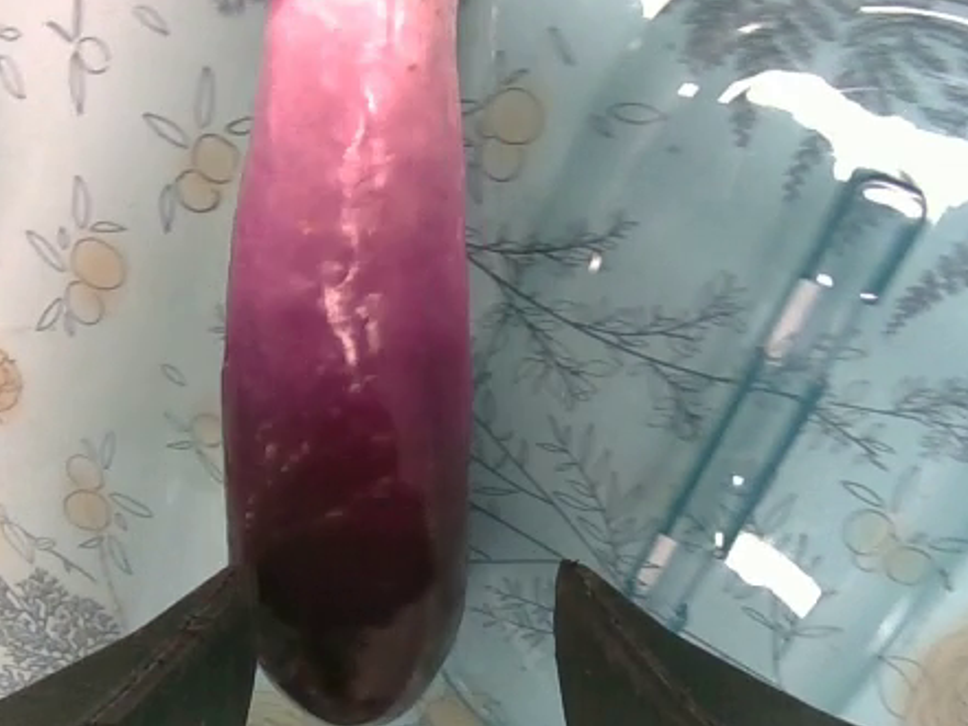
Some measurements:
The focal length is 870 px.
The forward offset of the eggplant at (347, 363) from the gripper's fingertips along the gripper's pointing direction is 1.8 cm.
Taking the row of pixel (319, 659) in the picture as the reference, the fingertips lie above it.
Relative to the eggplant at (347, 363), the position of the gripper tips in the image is lower.
